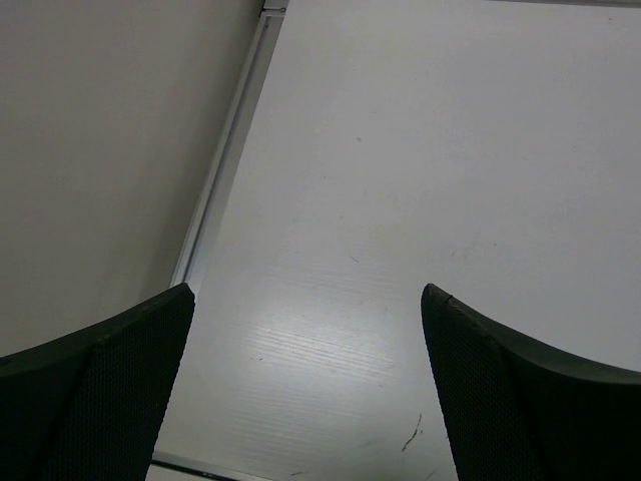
What's the distance to the surface at (x=146, y=174) from the camera position? Measure in centimetres.
45

What's the distance to the surface at (x=376, y=460) from the camera position? Measure in centimetres.
39

What's the distance to the surface at (x=382, y=273) from the camera position? Measure in centimetres.
46

What's the distance to the surface at (x=638, y=330) from the camera position? Measure in centimetres.
41

What's the distance to the surface at (x=183, y=158) from the camera position? Measure in centimetres.
53

What's the distance to the surface at (x=280, y=120) from the camera position? Measure in centimetres.
55

